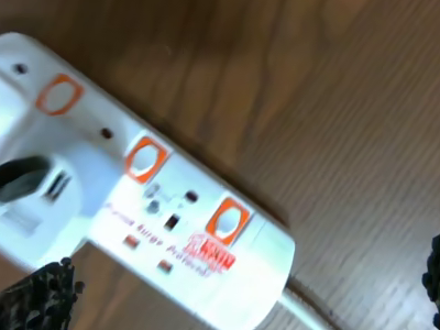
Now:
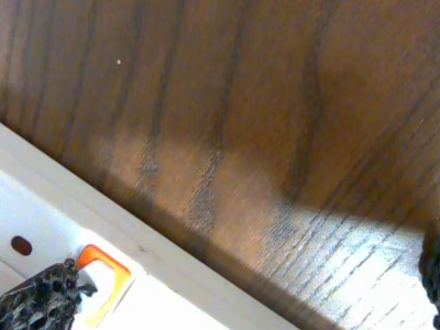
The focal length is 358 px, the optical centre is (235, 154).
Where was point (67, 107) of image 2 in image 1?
[130, 69]
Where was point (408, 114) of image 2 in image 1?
[305, 81]
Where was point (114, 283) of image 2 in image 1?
[158, 157]
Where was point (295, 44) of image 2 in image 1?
[257, 46]
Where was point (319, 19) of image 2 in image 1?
[268, 36]
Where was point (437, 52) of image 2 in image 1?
[315, 54]
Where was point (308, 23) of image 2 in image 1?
[263, 37]
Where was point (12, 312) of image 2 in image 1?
on the gripper
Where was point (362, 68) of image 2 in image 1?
[285, 59]
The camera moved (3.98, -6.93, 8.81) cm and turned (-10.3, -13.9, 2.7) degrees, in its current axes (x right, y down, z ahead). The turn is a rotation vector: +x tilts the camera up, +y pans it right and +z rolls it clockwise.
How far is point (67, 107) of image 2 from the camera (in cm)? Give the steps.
In image 1: (130, 69)
Lens distortion: small
Corrected for the turn = (130, 69) rotated by (10.3, 13.9, -2.7) degrees = (211, 5)
Shift in x = 211 - 67 = 144 px
Pixels from centre = 211 - 235 = -24 px
Depth = (focal length × move right - pixels from centre × move ahead) / shift = (358 × 3.98 - (-24) × 8.81) / 144 = (1424.84 - (-211.44)) / 144 = 1636.28 / 144 = 11.4 cm
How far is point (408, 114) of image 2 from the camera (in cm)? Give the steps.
In image 1: (305, 81)
Lens distortion: small
Corrected for the turn = (305, 81) rotated by (10.3, 13.9, -2.7) degrees = (403, -5)
Shift in y = -5 - 114 = -119 px
Pixels from centre = -5 - 154 = -159 px
Depth = (focal length × move down - pixels from centre × move ahead) / shift = (358 × (-6.93) - (-159) × 8.81) / (-119) = (-2480.94 - (-1400.79)) / (-119) = -1080.15 / (-119) = 9.1 cm
